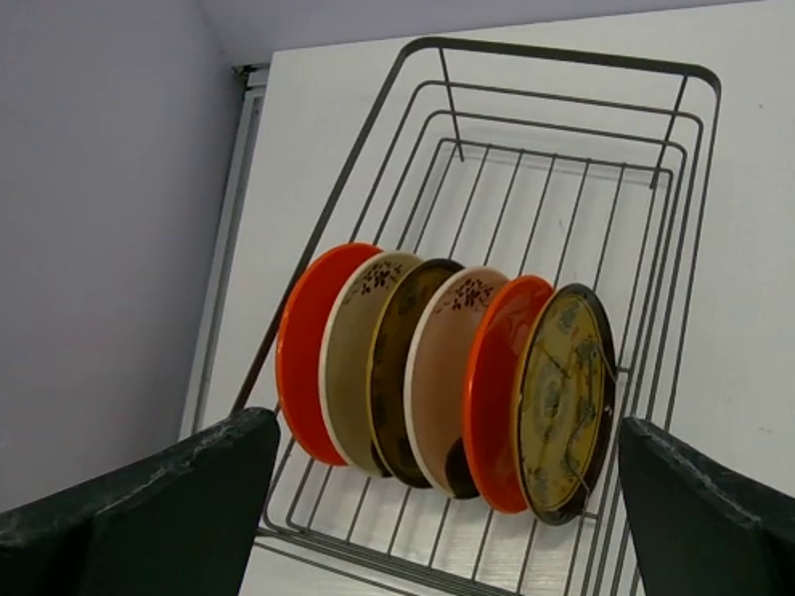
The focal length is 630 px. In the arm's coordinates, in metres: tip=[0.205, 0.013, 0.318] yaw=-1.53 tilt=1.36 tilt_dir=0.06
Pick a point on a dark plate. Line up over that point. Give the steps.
Dark plate: at (561, 400)
Going straight down, the gripper lands at: (509, 590)
Error right in the picture ≈ 0.039 m
Error up in the picture ≈ 0.106 m
Picture right, in the arm's axes = (cos(yaw), sin(yaw)) = (cos(-1.53), sin(-1.53)) = (0.041, -0.999)
Picture up, in the arm's axes = (-sin(yaw), cos(yaw)) = (0.999, 0.041)
Move = error right · picture right + error up · picture up = 0.039 · (0.041, -0.999) + 0.106 · (0.999, 0.041) = (0.107, -0.035) m
Target = tip + move = (0.205, 0.013) + (0.107, -0.035) = (0.312, -0.022) m
Distance to move = √(0.107² + (-0.035)²) = 0.113 m
Lined up to begin with (within 0.02 m)? 0.113 ≥ 0.02, so no
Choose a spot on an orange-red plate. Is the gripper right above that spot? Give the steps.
Orange-red plate: at (305, 365)
Going straight down, the gripper lands at: (509, 590)
Error right in the picture ≈ -0.111 m
Error up in the picture ≈ 0.111 m
Picture right, in the arm's axes = (cos(yaw), sin(yaw)) = (cos(-1.53), sin(-1.53)) = (0.041, -0.999)
Picture up, in the arm's axes = (-sin(yaw), cos(yaw)) = (0.999, 0.041)
Move = error right · picture right + error up · picture up = -0.111 · (0.041, -0.999) + 0.111 · (0.999, 0.041) = (0.106, 0.115) m
Target = tip + move = (0.205, 0.013) + (0.106, 0.115) = (0.311, 0.128) m
Distance to move = √(0.106² + 0.115²) = 0.156 m
Lined up (within 0.02 m)? 0.156 ≥ 0.02, so no
